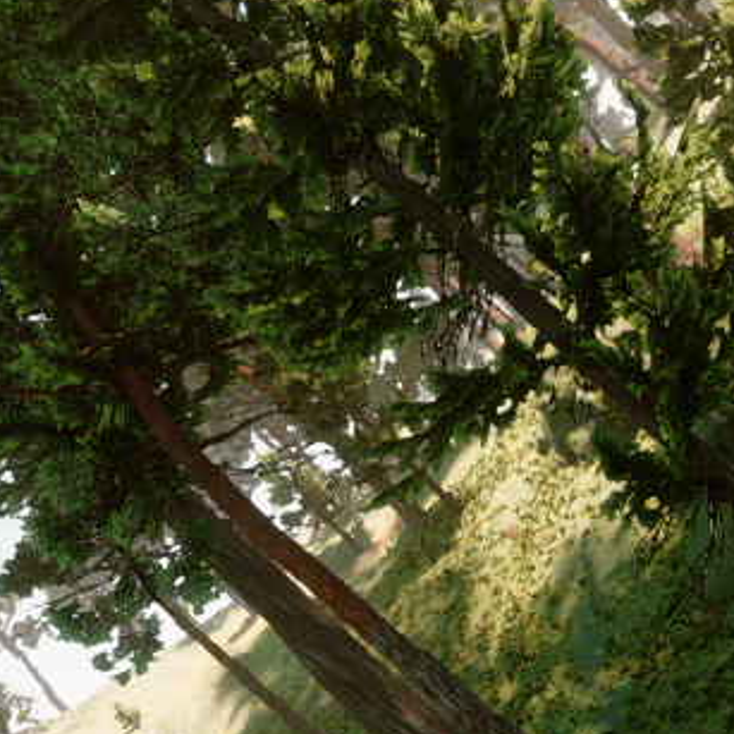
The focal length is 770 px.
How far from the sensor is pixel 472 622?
1087 inches

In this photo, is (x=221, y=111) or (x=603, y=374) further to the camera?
(x=221, y=111)

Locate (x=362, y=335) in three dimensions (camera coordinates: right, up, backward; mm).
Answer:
(-44, 424, -12621)

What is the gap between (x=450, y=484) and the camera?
40.4 meters

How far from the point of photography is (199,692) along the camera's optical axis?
151 ft

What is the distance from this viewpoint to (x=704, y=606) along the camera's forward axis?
56.7 ft

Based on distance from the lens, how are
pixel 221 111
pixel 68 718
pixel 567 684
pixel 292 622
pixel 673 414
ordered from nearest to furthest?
pixel 673 414, pixel 221 111, pixel 567 684, pixel 292 622, pixel 68 718

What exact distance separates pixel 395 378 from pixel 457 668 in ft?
123

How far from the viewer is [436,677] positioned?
45.4 feet

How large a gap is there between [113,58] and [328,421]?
20.4 metres

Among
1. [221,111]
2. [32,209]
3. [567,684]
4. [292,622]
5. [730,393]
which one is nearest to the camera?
[730,393]

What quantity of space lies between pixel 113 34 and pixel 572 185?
9678 millimetres

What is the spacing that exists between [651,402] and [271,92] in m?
7.48

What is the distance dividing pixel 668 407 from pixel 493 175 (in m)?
4.58

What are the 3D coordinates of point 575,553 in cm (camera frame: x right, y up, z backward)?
(690, -624, -2435)

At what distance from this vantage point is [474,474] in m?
37.6

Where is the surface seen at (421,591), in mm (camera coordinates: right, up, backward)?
(2479, -10033, -32651)

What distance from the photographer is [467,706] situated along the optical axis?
13.6 meters

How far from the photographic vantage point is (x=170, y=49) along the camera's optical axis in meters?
12.6

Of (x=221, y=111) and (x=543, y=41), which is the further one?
(x=221, y=111)

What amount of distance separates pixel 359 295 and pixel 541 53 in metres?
4.24

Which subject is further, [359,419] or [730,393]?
[359,419]

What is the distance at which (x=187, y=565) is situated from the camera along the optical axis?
17.2 meters
